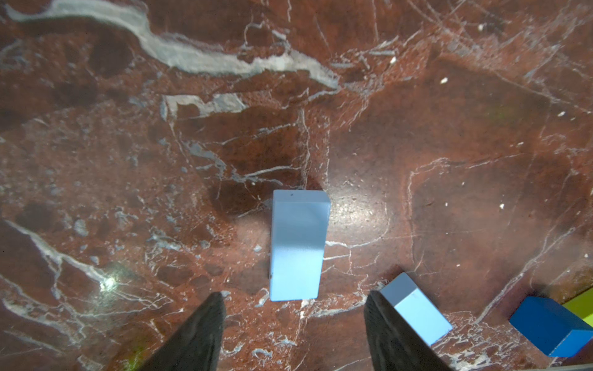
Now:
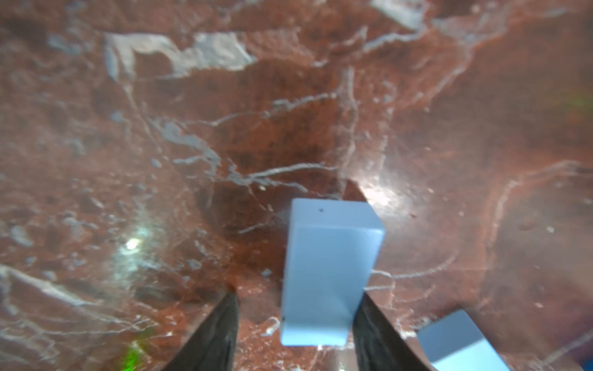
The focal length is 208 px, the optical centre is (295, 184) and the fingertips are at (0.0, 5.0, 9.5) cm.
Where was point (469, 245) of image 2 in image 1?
[396, 219]
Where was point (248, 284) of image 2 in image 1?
[244, 259]
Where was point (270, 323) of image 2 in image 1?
[262, 294]
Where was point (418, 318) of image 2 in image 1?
[373, 282]
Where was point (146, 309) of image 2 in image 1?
[165, 286]
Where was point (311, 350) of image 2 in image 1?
[295, 319]
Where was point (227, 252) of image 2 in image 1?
[229, 232]
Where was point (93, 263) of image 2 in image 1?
[129, 248]
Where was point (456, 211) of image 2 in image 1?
[382, 194]
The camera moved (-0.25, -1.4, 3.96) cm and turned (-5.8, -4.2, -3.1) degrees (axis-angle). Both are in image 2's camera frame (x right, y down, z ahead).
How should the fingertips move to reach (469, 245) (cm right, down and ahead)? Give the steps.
Same point in image 1: (396, 219)
Lens distortion: small
Corrected for the turn = (396, 219) rotated by (5.8, 4.2, 3.1) degrees = (412, 205)
Shift in x = 412 - 469 = -57 px
Pixels from centre = 412 - 295 = 117 px
Depth = (focal length * move right - pixels from centre * move ahead) / shift = (208 * (-0.25) - 117 * 3.96) / (-57) = (-52 - 463.32) / (-57) = -515.32 / (-57) = 9.0 cm
Right of the camera: about 7.6 cm
Down from the camera: about 2.5 cm
From the fingertips = (right, down, depth) - fingertips = (7.6, 2.5, 9.0) - (0.0, 5.0, 9.5) = (7.6, -2.5, -0.5) cm
If I closed now, would that point be between the fingertips? no
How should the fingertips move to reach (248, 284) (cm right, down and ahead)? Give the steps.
Same point in image 1: (244, 259)
Lens distortion: small
Corrected for the turn = (244, 259) rotated by (5.8, 4.2, 3.1) degrees = (258, 233)
Shift in y = 233 - 284 = -51 px
Pixels from centre = 233 - 184 = 49 px
Depth = (focal length * move down - pixels from centre * move ahead) / shift = (208 * (-1.4) - 49 * 3.96) / (-51) = (-291.2 - 194.04) / (-51) = -485.24 / (-51) = 9.5 cm
Right of the camera: about -2.1 cm
Down from the camera: about 4.3 cm
From the fingertips = (right, down, depth) - fingertips = (-2.1, 4.3, 9.5) - (0.0, 5.0, 9.5) = (-2.1, -0.7, 0.0) cm
If I closed now, would that point be between the fingertips? maybe
